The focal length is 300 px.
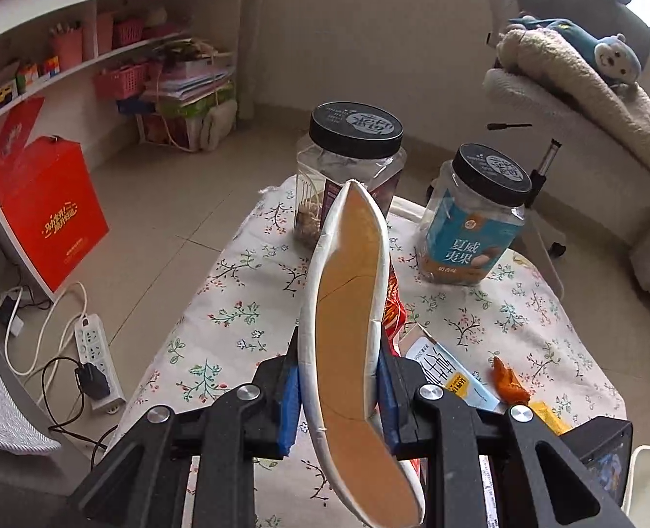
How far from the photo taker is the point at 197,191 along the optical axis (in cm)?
85.0

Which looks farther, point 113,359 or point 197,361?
point 113,359

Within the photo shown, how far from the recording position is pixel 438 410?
0.067 metres

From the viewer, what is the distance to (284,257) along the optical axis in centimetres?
35.6

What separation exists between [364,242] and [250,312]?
22.5cm

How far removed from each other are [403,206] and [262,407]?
0.398 metres

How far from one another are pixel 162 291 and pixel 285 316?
0.440 metres

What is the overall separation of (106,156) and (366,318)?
1319 millimetres

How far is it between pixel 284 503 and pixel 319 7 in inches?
50.35

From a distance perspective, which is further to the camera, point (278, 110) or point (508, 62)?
point (278, 110)

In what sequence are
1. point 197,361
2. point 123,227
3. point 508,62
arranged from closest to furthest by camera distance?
point 197,361 < point 508,62 < point 123,227

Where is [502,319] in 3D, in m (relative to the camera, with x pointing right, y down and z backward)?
(0.222, 0.070, -0.325)

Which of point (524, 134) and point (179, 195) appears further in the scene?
point (524, 134)

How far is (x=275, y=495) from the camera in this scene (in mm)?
188

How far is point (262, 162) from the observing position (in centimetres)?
98.5

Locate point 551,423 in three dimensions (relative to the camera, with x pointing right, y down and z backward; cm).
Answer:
(24.7, 17.8, -22.6)

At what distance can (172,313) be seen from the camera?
57.2cm

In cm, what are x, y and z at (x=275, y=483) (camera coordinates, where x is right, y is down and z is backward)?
(-4.3, 18.0, -19.6)

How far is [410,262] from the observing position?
14.85 inches

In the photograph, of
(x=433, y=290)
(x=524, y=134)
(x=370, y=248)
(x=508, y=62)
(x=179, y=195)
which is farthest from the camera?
(x=524, y=134)

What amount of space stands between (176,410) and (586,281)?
4.129 ft

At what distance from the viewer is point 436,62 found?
846mm

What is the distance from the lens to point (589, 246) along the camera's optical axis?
3.172 ft
